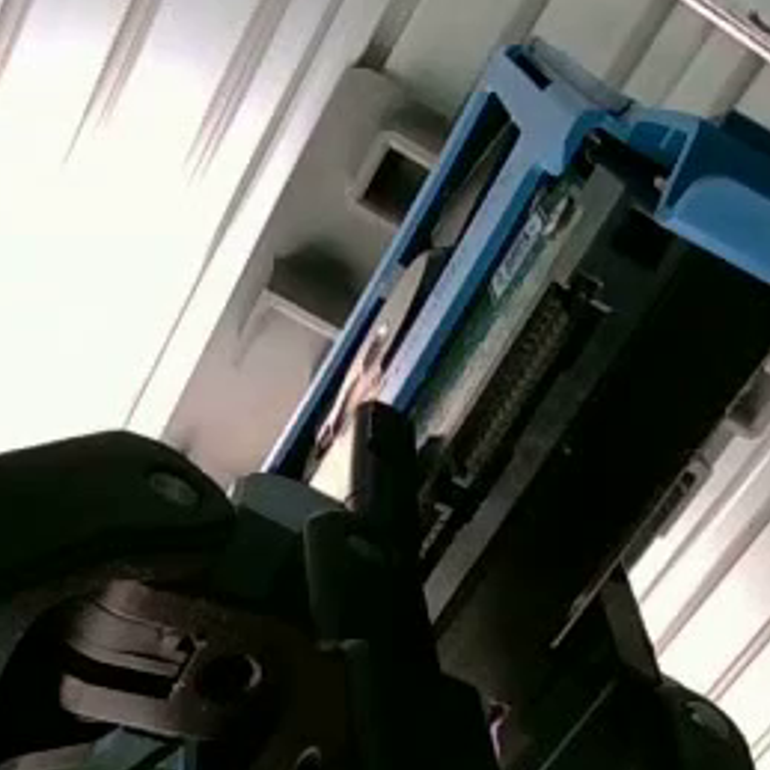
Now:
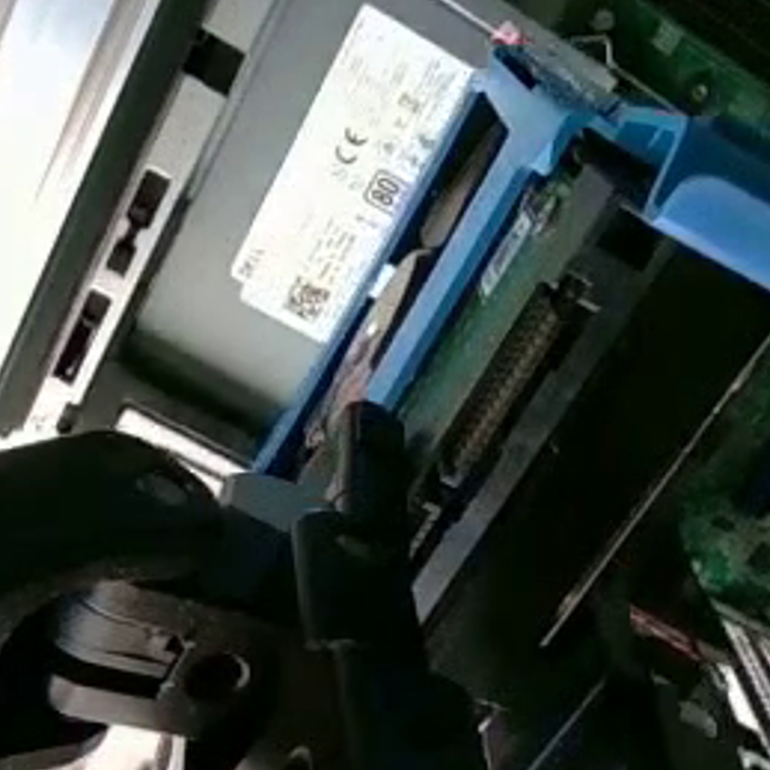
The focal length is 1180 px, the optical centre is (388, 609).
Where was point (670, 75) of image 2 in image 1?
out of view
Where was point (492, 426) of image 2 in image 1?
moved
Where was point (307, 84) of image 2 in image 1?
out of view
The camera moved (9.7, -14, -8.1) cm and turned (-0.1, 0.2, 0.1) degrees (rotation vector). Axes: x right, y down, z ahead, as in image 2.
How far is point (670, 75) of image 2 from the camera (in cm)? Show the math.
Match in image 1: out of view, so can't triangulate
Depth by eye ~ 40.8 cm
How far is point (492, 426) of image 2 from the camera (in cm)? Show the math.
Match in image 1: it moved, so can't triangulate
Depth by eye ~ 13.3 cm
